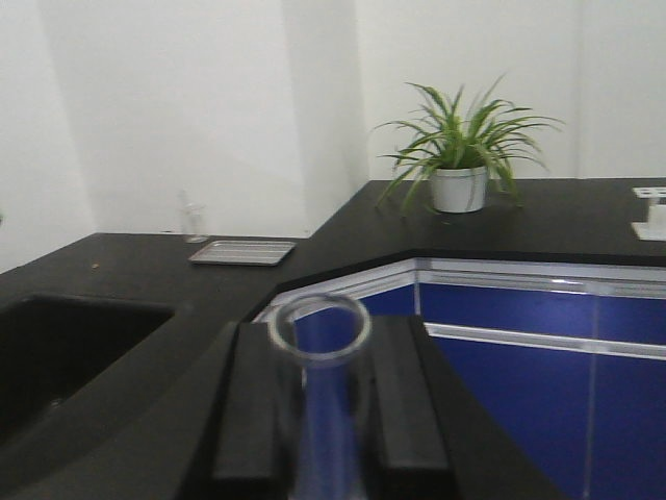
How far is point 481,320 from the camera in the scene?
1.25 m

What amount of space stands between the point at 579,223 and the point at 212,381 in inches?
53.76

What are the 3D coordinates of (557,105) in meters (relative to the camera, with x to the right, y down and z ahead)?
(0.775, -0.402, 1.700)

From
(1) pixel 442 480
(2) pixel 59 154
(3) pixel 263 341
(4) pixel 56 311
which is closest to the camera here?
(1) pixel 442 480

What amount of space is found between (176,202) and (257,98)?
39.7 cm

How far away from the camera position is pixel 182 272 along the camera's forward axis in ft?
3.88

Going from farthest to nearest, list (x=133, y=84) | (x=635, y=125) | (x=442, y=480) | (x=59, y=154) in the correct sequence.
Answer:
(x=635, y=125)
(x=59, y=154)
(x=133, y=84)
(x=442, y=480)

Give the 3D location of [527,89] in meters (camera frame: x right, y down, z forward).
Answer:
(0.681, -0.461, 1.713)

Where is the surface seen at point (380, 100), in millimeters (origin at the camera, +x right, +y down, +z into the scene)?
(216, -467, 1882)

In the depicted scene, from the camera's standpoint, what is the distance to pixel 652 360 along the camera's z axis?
3.768 feet

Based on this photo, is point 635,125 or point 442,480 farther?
point 635,125

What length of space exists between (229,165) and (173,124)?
188mm

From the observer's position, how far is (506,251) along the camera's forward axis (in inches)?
45.42

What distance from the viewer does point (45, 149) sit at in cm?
141.8

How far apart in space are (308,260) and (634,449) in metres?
0.90

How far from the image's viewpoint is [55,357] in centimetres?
114.2

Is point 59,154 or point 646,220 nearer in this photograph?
point 646,220

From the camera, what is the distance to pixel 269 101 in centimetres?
126.4

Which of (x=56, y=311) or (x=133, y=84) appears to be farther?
(x=133, y=84)

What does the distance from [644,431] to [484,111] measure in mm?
921

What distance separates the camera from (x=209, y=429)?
0.08 meters

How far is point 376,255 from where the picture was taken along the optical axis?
3.921 ft

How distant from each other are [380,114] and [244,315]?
117.4 centimetres
